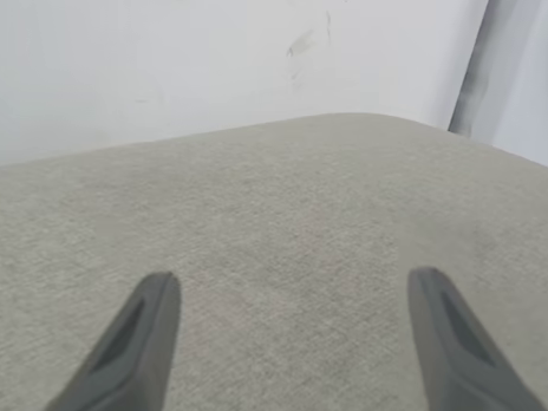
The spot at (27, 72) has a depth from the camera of 0.509 meters.
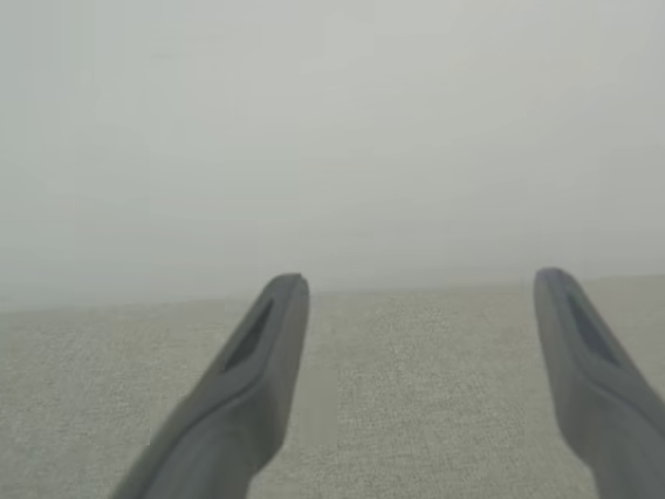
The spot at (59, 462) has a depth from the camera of 0.305 meters.
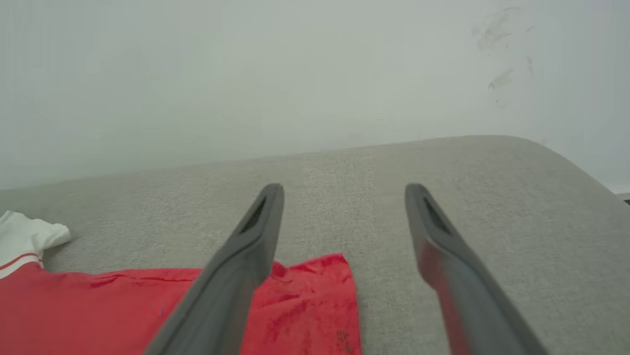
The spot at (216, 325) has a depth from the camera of 0.067 meters.
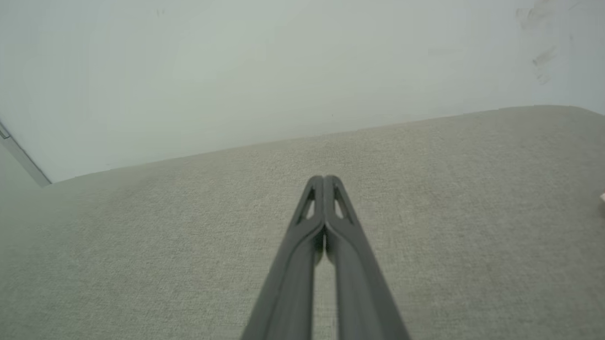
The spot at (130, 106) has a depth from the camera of 0.706 meters.
